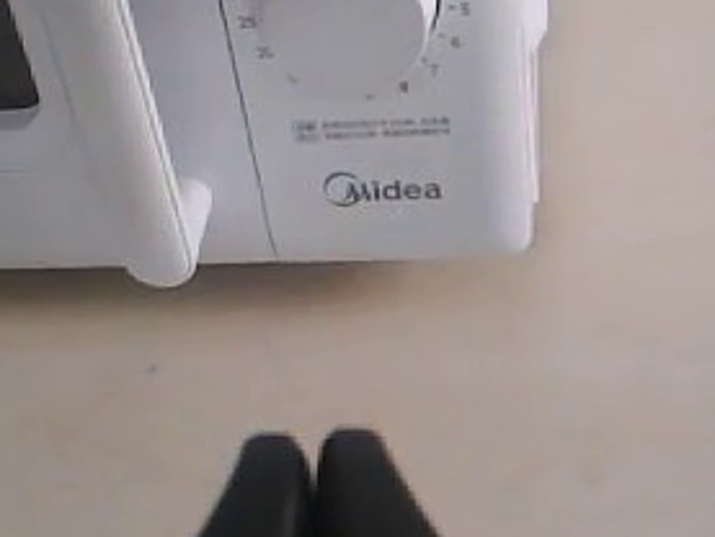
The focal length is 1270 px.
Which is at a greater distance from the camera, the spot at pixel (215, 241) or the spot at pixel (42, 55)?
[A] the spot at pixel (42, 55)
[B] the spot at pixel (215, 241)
B
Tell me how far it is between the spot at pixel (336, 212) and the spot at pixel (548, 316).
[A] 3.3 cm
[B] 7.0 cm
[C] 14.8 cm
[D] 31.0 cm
B
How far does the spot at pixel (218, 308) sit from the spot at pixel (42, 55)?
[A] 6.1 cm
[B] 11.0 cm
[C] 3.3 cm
B
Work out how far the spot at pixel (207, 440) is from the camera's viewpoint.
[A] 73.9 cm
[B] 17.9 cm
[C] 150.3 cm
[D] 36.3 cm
D
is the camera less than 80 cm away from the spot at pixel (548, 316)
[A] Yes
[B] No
A
